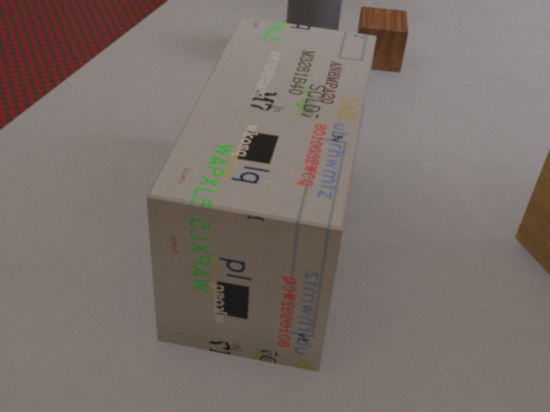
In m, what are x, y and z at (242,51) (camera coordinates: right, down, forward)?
(-0.013, -0.064, 0.287)

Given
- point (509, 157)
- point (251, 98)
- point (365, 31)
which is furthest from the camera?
point (365, 31)

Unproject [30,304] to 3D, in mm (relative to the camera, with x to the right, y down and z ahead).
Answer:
(-95, 38, 271)

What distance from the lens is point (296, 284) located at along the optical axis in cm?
22.7

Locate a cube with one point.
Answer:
(387, 35)

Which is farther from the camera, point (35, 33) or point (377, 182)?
point (35, 33)

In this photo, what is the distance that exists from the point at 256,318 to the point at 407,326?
6.7 cm

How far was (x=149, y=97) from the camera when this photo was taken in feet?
1.275

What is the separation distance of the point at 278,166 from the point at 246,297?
4.6 cm

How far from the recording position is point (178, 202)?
214 millimetres

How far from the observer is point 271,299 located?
23.4 cm

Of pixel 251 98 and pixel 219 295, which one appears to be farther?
pixel 251 98

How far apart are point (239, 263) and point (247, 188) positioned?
0.082 feet

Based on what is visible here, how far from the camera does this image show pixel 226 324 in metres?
0.247

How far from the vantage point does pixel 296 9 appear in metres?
0.392

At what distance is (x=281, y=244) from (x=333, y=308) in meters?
0.072

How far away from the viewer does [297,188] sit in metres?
0.221

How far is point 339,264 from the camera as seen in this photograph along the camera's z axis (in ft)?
0.978
